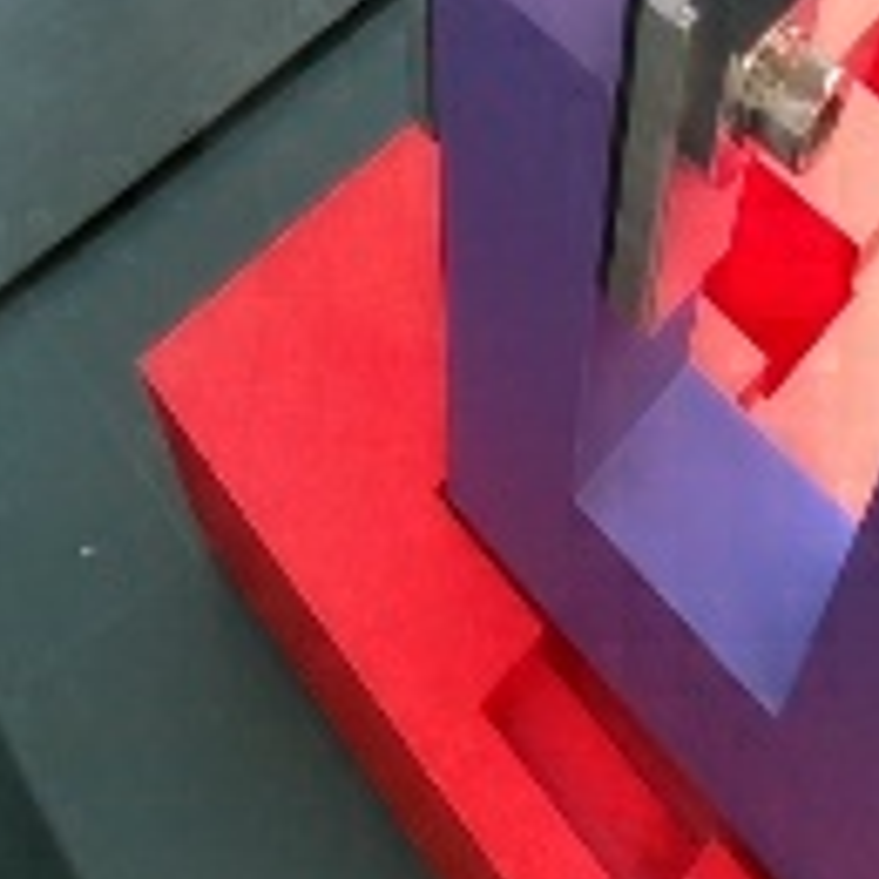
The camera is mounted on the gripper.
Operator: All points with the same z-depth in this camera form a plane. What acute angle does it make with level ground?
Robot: 34°
